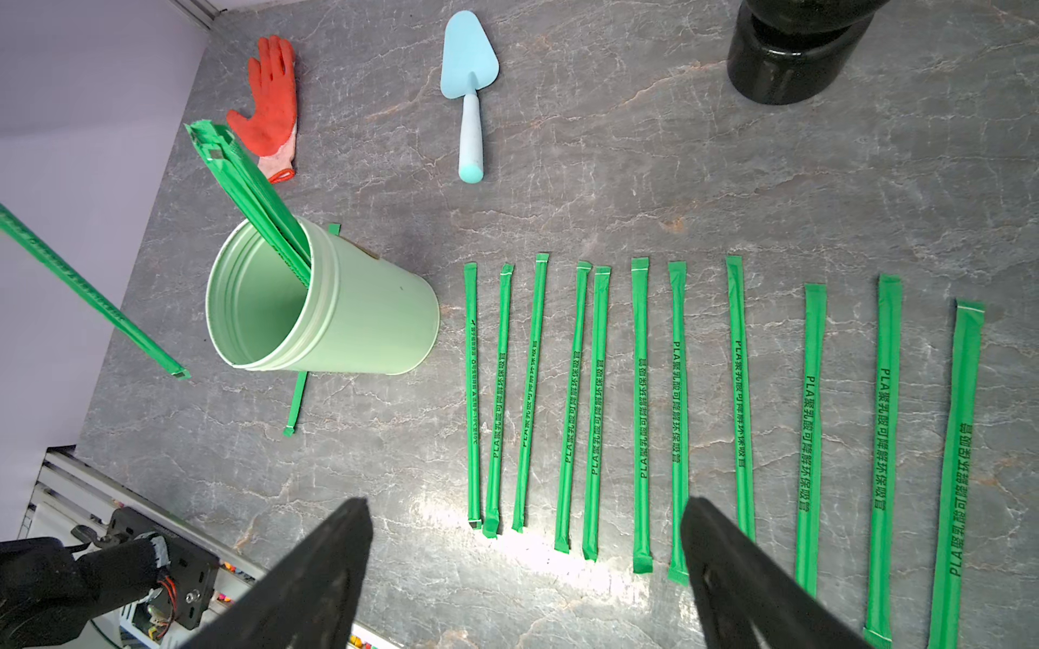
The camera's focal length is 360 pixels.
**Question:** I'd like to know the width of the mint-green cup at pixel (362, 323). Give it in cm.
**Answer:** 10.0

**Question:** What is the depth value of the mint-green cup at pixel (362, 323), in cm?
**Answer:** 29.2

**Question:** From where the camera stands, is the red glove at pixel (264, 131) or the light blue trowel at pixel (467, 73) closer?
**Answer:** light blue trowel

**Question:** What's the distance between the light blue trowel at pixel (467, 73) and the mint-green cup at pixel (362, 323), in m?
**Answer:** 0.299

